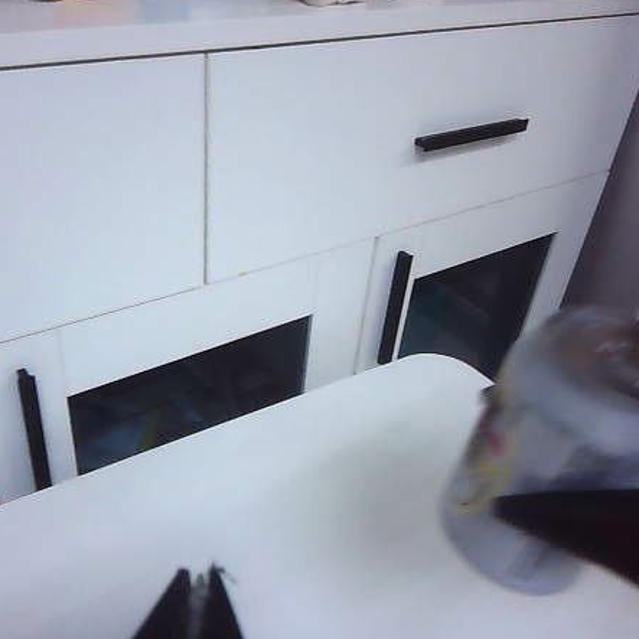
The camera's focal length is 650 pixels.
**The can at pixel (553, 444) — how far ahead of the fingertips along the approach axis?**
11.7 centimeters

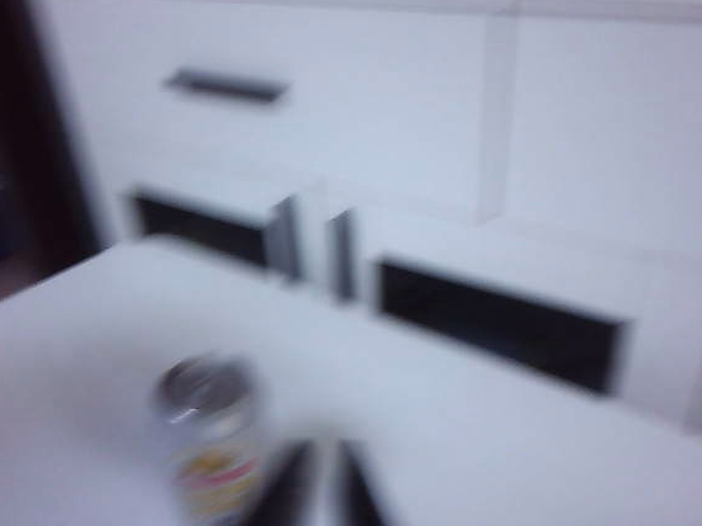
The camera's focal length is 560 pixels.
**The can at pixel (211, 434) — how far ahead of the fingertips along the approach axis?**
14.2 centimeters

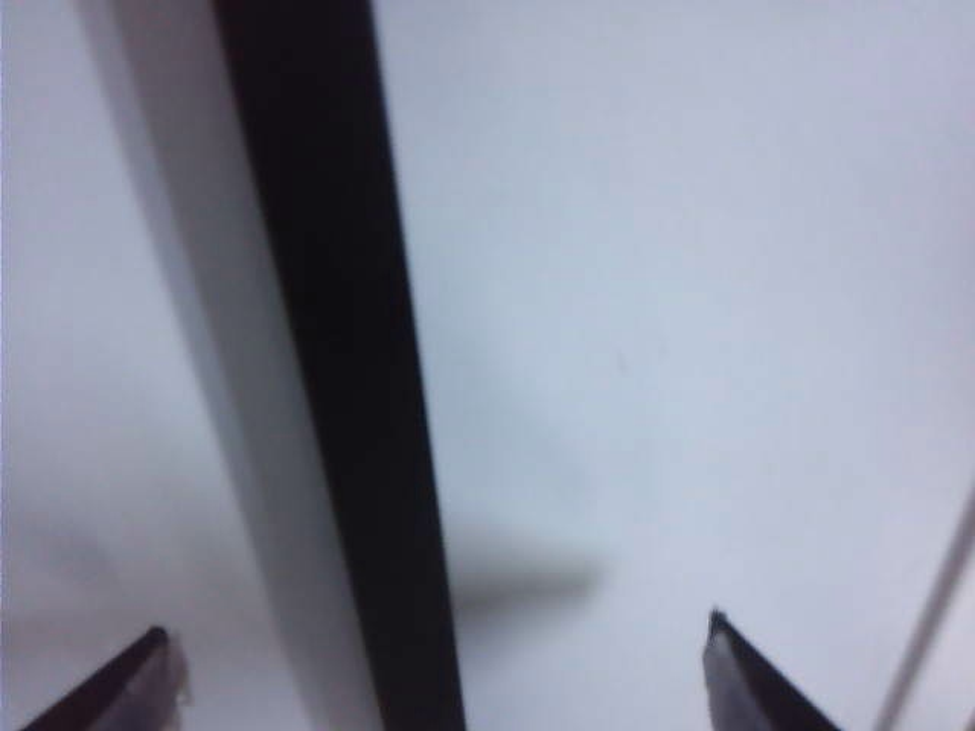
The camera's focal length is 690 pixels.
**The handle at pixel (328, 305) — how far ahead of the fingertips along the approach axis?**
1.9 centimeters

